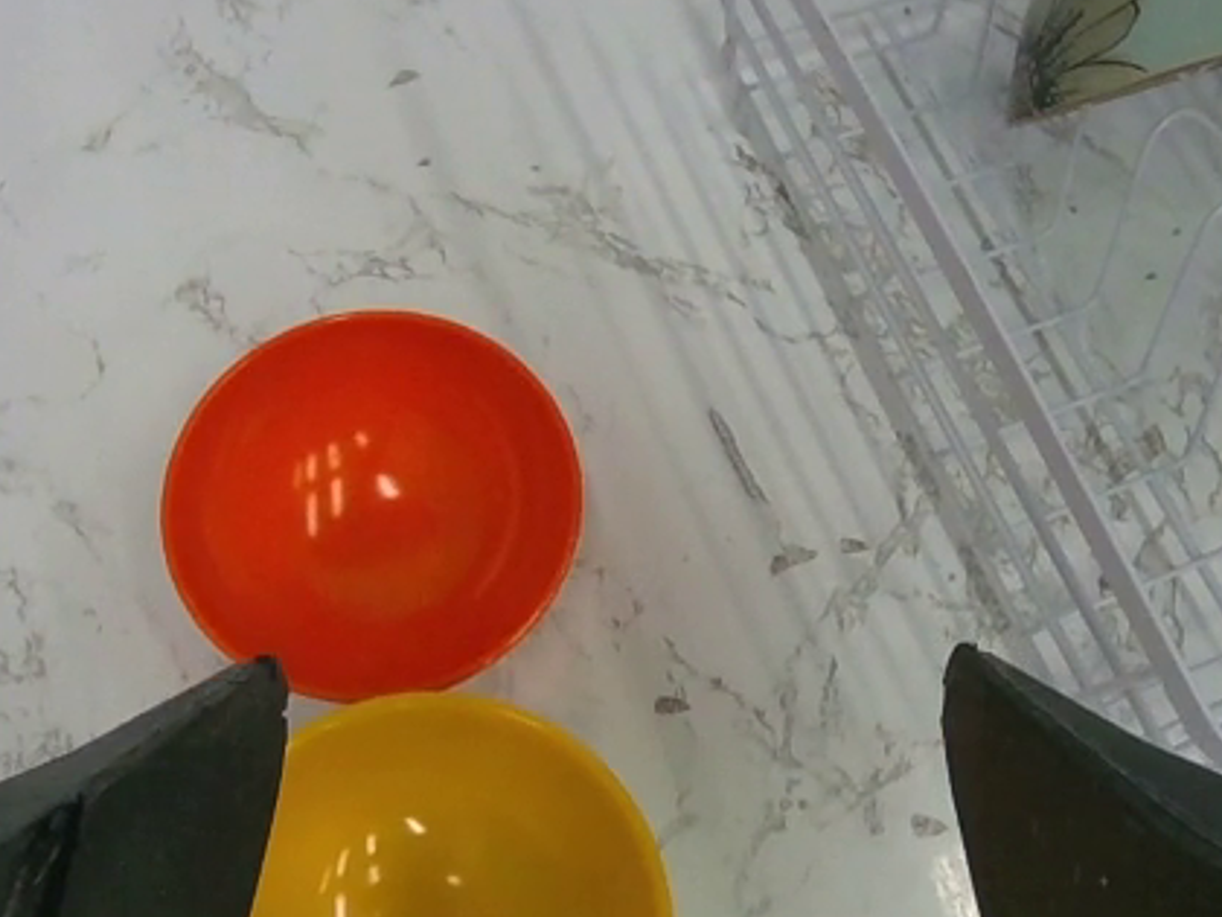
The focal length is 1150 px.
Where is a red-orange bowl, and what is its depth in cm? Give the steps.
Location: (370, 493)
Endpoints: (165, 531), (580, 476)
Size in the image = √((580 - 165)² + (531 - 476)²) = 419 px
Real size ≈ 11.2 cm
Depth = focal length · real size / size in the image = 1150 · 11.2 / 419 = 30.7 cm
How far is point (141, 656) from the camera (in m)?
0.347
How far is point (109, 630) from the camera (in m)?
0.350
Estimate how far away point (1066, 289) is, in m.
0.405
